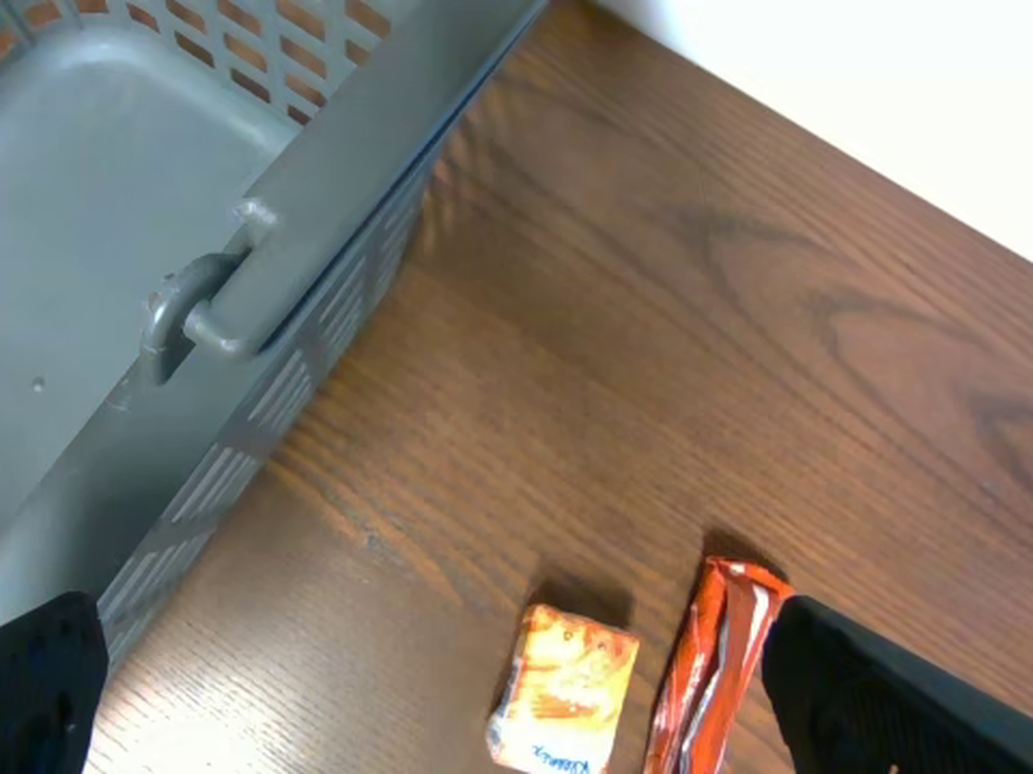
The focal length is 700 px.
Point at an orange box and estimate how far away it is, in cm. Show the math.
Pixel: (549, 734)
Endpoints: (510, 681), (619, 715)
Span in pixels = sqrt((619 - 510)^2 + (715 - 681)^2) = 114 px
True span ≈ 5.3 cm
Distance from the camera = focal length * true span / span in pixels = 700 * 5.3 / 114 = 32.5 cm
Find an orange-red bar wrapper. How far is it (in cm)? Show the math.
Pixel: (741, 594)
Endpoints: (674, 659), (747, 685)
Span in pixels = sqrt((747 - 674)^2 + (685 - 659)^2) = 77 px
True span ≈ 3.7 cm
Distance from the camera = focal length * true span / span in pixels = 700 * 3.7 / 77 = 33.6 cm
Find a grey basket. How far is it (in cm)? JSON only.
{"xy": [67, 259], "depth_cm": 37.6}
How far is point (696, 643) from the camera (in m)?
0.358
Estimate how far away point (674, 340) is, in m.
0.396
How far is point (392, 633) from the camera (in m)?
0.356
